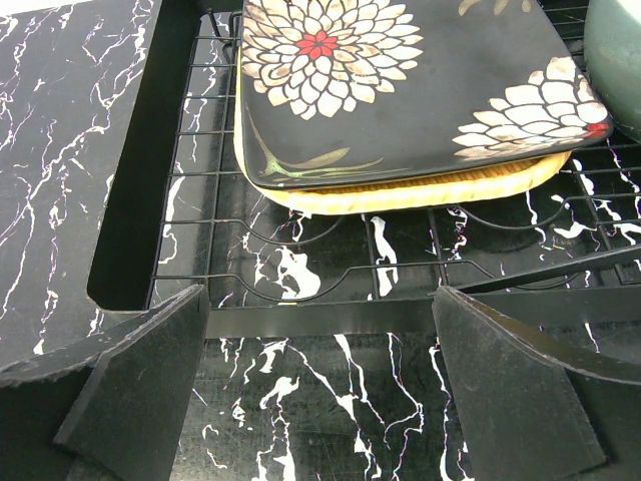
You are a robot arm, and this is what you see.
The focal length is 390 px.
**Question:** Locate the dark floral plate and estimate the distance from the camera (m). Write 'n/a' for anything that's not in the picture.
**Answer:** 401,81, 0.247 metres

